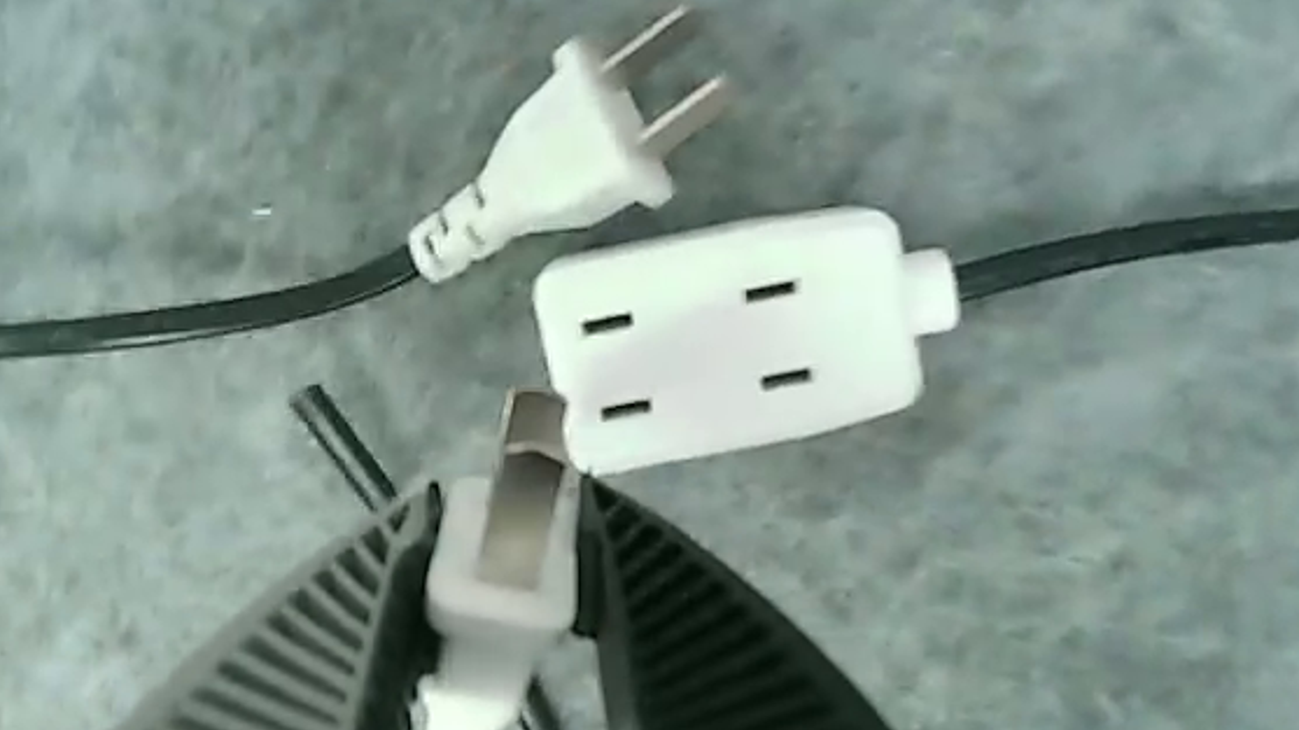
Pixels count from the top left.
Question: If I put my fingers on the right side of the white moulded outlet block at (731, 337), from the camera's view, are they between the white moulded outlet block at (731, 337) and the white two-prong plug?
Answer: no

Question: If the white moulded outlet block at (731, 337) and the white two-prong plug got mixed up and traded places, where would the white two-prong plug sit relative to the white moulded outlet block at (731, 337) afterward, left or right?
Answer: right

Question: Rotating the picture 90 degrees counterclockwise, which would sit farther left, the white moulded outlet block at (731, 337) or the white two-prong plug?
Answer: the white moulded outlet block

